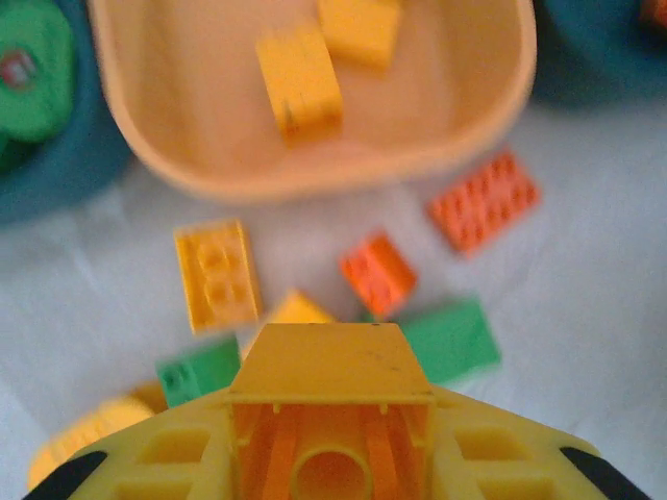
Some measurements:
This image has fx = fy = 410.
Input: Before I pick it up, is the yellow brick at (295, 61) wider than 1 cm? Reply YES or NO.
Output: YES.
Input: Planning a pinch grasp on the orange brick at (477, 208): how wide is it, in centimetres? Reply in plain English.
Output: The estimated width of the orange brick at (477, 208) is 3.0 cm.
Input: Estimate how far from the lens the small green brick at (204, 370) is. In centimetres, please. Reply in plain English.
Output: Along the camera's viewing axis, the small green brick at (204, 370) is 18.6 cm out.
